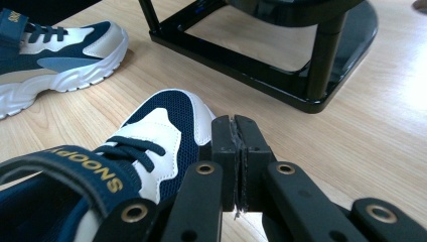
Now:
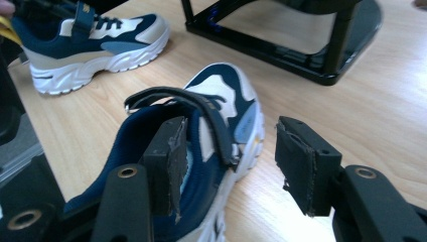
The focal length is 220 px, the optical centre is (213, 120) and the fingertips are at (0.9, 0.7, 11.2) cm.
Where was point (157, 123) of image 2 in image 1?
[32, 210]
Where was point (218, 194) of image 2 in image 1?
out of view
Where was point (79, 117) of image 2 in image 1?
[8, 152]
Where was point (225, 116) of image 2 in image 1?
[156, 180]
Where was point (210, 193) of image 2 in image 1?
out of view
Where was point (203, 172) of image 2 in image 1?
out of view
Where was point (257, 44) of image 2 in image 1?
[229, 58]
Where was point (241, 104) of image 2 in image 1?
[188, 153]
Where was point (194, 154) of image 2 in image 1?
out of view
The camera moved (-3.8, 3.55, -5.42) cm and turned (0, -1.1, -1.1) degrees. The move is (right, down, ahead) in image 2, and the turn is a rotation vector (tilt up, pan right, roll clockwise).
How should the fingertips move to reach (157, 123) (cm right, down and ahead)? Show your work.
Match in image 1: (32, 210)
Lens distortion: small
With the camera's turn undone = (32, 210) rotated by (0, 1.1, 1.1) degrees = (37, 205)
Parallax in x = 37 − 157 = -120 px
Pixels from centre = 37 − 213 = -176 px
Depth = (focal length × move right − pixels from centre × move ahead) ÷ parallax = (220 × (-3.8) − (-176) × (-5.42)) ÷ (-120) = (-836 − 953.92) ÷ (-120) = -1789.92 ÷ (-120) = 14.9 cm
Right of the camera = (x − centre x) × depth ÷ focal length = (157 − 213) × 14.9 ÷ 220 = -3.8 cm
Down from the camera = (y − centre y) × depth ÷ focal length = (123 − 120) × 14.9 ÷ 220 = 0.2 cm
Offset = (right, down, depth) − fingertips = (-3.8, 0.2, 14.9) − (0.9, 0.7, 11.2) = (-4.7, -0.5, 3.7) cm
If I closed now, would that point be between the fingertips? no
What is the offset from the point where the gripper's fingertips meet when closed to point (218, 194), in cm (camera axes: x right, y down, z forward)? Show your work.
Match in image 1: out of view, so can't triangulate
Estimated depth ≈ 15.1 cm
Right of the camera = (x − centre x) × depth ÷ focal length = (218 − 213) × 15.1 ÷ 220 = 0.3 cm
Down from the camera = (y − centre y) × depth ÷ focal length = (194 − 120) × 15.1 ÷ 220 = 5.1 cm
Offset = (right, down, depth) − fingertips = (0.3, 5.1, 15.1) − (0.9, 0.7, 11.2) = (-0.6, 4.4, 3.9) cm
If I closed now, would that point be between the fingertips? no
